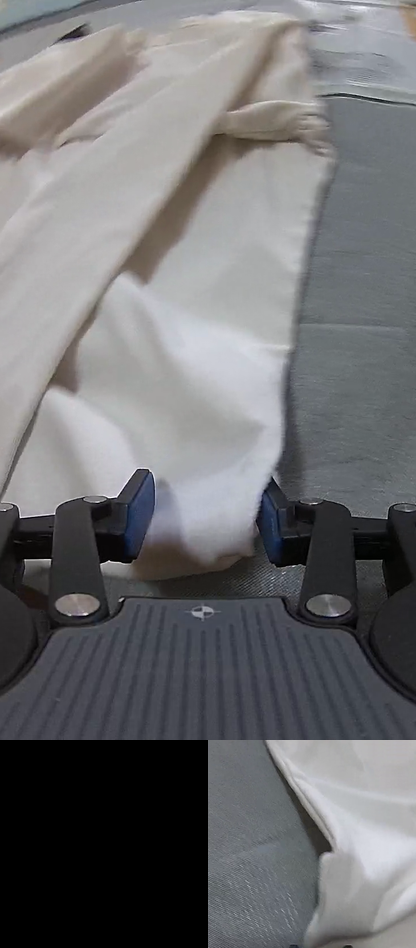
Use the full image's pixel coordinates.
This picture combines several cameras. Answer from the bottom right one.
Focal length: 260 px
Between the point at (364, 746) and the point at (318, 803), the lens is nearest to the point at (318, 803).
The estimated depth of the point at (409, 923) from the camera is seventeen centimetres.
The direct distance between the white garment at (392, 794) and the point at (364, 746) works out to six centimetres.
